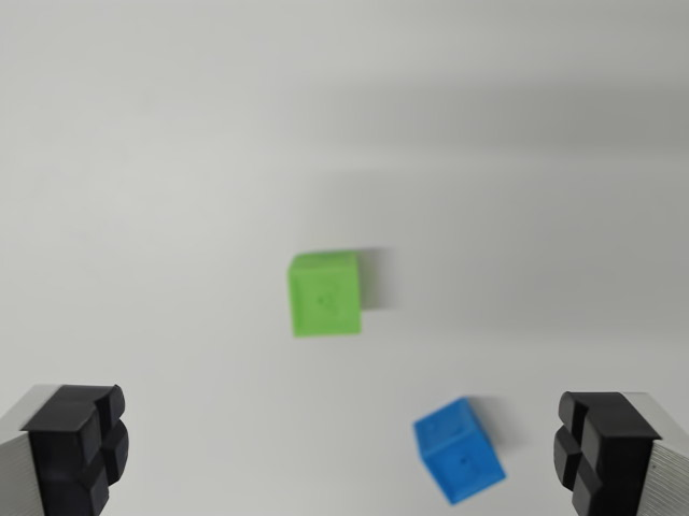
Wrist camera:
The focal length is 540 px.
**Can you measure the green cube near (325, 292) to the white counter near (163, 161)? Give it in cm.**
17.2 centimeters

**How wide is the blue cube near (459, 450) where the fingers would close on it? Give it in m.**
0.056 meters

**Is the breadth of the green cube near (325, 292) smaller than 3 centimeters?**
nope

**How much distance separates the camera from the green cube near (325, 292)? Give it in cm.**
42.1 centimeters

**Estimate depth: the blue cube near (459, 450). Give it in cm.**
44.7 centimeters

